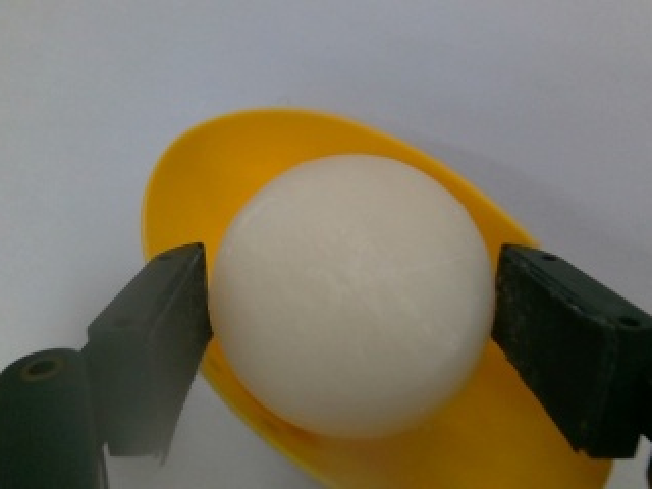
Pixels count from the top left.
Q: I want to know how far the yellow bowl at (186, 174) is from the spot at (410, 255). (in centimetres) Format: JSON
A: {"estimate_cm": 8.2}
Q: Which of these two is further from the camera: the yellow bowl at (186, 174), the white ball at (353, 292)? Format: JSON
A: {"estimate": "yellow bowl"}
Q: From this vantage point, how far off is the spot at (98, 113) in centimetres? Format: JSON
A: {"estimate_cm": 21.4}
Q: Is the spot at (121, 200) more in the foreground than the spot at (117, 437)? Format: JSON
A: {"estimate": false}
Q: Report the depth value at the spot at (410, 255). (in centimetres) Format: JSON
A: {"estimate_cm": 7.5}
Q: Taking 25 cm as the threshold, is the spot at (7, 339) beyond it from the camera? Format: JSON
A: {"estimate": false}
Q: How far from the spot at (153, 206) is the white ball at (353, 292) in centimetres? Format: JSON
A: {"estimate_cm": 7.4}
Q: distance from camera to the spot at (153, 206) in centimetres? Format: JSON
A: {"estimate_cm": 12.2}
